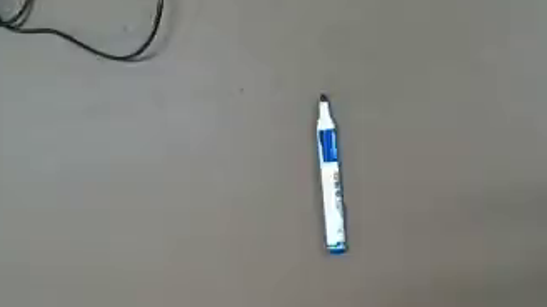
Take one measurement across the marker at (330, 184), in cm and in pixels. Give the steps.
Physical size ≈ 13.4 cm
Edge pixels: (323, 95), (337, 251)
Size in pixels = √((337 - 323)² + (251 - 95)²) = 157 px
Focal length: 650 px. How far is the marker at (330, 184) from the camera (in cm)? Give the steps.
Depth = focal length × physical size / size in pixels = 650 × 13.4 / 157 = 55.5 cm
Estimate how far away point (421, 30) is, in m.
0.545
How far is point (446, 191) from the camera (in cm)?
56.3
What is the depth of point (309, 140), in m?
0.563
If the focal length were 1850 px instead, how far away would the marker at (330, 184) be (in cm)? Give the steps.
Depth = focal length × physical size / size in pixels = 1850 × 13.4 / 157 = 157.9 cm
